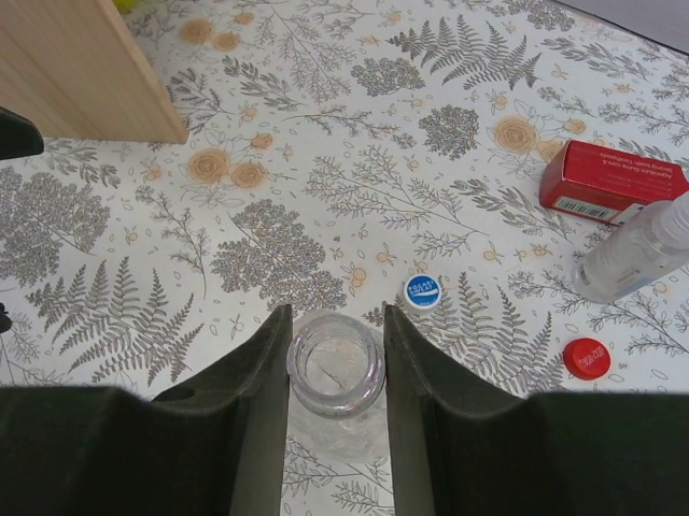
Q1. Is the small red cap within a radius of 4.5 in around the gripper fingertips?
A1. No

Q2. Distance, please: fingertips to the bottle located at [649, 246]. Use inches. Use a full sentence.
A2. From the fingertips, the distance to the bottle located at [649, 246] comes to 8.3 in.

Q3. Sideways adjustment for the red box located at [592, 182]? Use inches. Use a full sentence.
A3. The TCP must translate sideways to align with the red box, by 7.4 in right.

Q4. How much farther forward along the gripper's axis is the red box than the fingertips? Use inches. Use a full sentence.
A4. Looking down the gripper's axis, the fingertips are behind the red box by 6.7 in.

